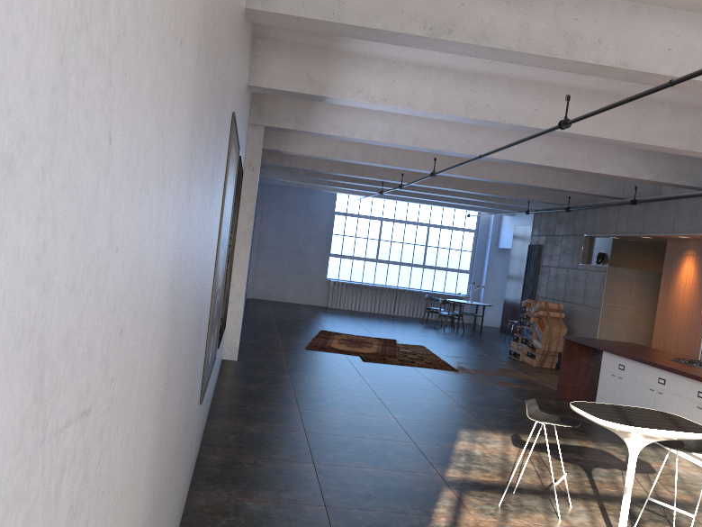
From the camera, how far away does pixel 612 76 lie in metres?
6.49

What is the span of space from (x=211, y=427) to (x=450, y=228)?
18772 mm

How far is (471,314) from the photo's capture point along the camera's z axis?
2273 centimetres

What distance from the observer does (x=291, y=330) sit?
16.9 m

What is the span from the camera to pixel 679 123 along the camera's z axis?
9.37 meters

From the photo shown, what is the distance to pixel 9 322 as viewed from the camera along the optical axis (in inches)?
33.3

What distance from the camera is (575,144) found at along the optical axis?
12221 millimetres

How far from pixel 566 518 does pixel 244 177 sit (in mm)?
7284

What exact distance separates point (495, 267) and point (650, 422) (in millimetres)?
20202

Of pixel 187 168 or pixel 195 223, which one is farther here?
pixel 195 223

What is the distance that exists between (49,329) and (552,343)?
15360 mm

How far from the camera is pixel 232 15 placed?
4370mm

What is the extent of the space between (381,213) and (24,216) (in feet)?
80.3

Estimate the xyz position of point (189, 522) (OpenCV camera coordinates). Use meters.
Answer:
(-1.02, 1.63, 4.94)

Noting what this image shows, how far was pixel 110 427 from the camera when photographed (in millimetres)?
1625

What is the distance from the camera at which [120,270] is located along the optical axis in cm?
154

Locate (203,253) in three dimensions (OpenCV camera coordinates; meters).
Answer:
(-0.77, -0.05, 4.19)

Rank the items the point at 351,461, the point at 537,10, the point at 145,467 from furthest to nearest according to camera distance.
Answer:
the point at 351,461
the point at 537,10
the point at 145,467

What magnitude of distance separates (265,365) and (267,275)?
1317 cm

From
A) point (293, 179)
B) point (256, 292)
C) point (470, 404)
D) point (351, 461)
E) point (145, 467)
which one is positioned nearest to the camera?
point (145, 467)

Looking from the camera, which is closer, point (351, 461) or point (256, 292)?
point (351, 461)

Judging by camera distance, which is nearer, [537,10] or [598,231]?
[537,10]

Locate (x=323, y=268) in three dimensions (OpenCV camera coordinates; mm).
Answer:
(-862, 147, 24969)
